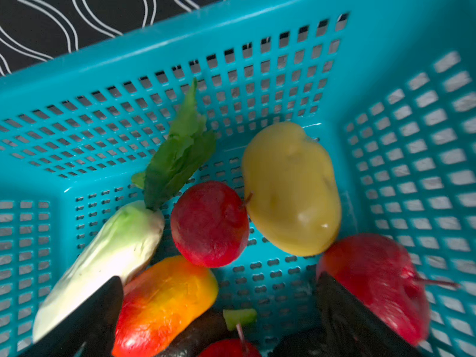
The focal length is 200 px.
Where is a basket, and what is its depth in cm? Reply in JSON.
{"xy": [392, 76], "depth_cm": 12.5}
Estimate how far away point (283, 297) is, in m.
0.166
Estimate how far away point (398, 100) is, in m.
0.124
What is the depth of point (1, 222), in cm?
16.6
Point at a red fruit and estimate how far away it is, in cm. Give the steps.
Position in the image: (210, 221)
Edge pixels: (172, 235), (247, 215)
Apparent span = sqrt((247 - 172)**2 + (235 - 215)**2) = 78 px
Physical span ~ 5.4 cm
Distance from the camera = focal length * physical span / apparent span = 200 * 5.4 / 78 = 13.8 cm
